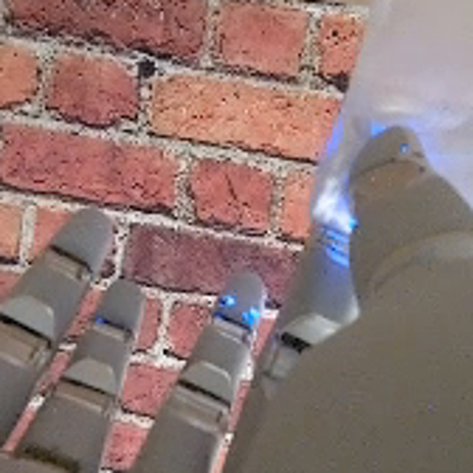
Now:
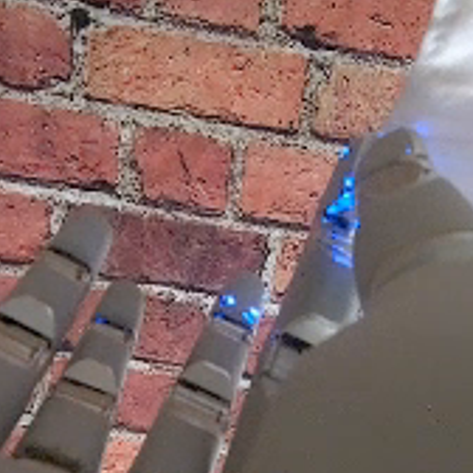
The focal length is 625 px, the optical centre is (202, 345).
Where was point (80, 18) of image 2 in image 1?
[147, 68]
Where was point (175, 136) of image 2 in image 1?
[225, 166]
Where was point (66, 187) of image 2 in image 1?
[130, 209]
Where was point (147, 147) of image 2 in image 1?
[201, 176]
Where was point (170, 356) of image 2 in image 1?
hidden
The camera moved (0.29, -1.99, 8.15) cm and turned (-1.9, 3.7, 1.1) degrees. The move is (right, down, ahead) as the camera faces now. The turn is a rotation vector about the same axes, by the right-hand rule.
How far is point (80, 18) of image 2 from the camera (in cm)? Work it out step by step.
Match in image 1: (147, 68)
Lens distortion: small, but non-square pixels can throw off triangulation
Depth by eye: about 51.8 cm
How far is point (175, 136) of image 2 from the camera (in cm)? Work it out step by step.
Match in image 1: (225, 166)
Lens distortion: small, but non-square pixels can throw off triangulation
Depth by eye: about 54.3 cm
